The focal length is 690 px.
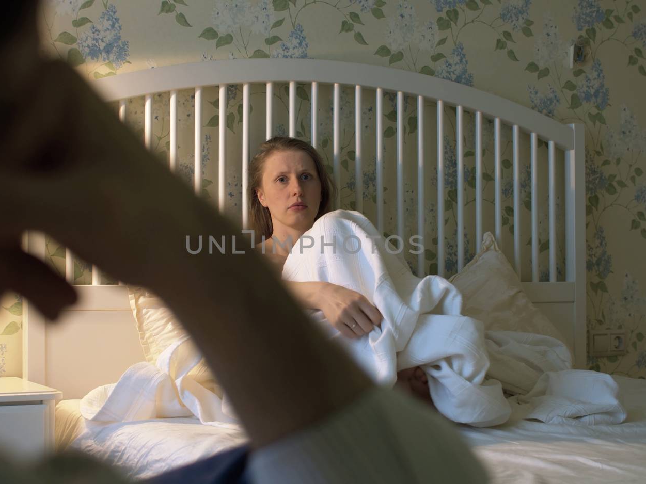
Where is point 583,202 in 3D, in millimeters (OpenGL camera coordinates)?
(928, 143, -2479)

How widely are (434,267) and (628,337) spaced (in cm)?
85

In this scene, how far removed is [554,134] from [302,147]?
37.3 inches

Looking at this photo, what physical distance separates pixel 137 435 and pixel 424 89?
1.48m

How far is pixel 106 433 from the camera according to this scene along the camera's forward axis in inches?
58.1

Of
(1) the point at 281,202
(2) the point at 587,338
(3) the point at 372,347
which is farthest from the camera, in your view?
(2) the point at 587,338

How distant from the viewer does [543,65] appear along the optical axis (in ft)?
8.33

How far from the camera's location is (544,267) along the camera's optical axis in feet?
8.22

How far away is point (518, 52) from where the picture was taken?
8.25 feet

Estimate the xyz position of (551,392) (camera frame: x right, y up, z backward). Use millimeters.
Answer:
(529, -350, -1608)

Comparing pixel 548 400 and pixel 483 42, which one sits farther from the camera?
pixel 483 42

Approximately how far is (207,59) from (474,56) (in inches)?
37.4

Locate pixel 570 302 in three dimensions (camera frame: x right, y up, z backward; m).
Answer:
(0.87, -0.21, -2.43)

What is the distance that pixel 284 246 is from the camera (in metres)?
2.15

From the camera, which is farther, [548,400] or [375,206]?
[375,206]

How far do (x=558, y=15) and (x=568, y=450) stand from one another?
191 centimetres

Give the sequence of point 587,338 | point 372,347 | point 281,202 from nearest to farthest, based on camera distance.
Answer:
1. point 372,347
2. point 281,202
3. point 587,338

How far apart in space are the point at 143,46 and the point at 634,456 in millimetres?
1769

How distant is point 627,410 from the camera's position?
1.55 meters

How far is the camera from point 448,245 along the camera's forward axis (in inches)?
94.3

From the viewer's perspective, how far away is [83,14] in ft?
6.86

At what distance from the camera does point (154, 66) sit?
215cm

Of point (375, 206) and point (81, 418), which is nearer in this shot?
point (81, 418)
